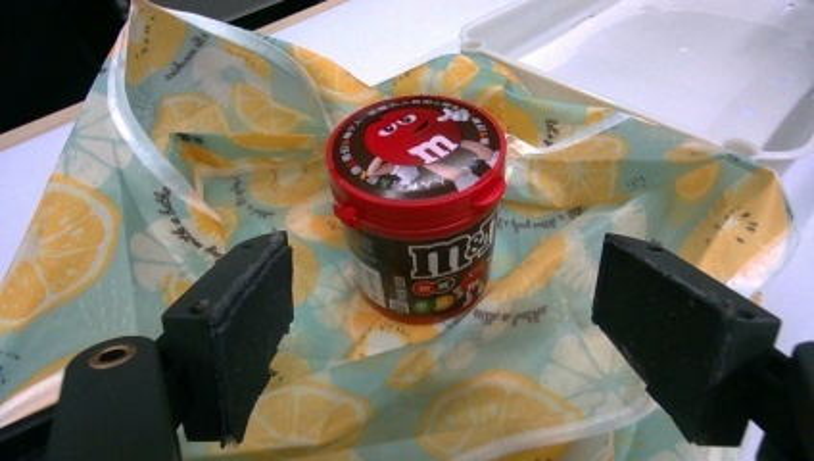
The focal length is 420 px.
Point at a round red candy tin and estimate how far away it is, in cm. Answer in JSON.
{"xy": [417, 148], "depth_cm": 14.4}
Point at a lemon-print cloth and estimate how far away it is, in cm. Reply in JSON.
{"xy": [432, 392], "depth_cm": 13.4}
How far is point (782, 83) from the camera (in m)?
0.287
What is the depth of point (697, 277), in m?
0.074
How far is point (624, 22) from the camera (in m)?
0.366
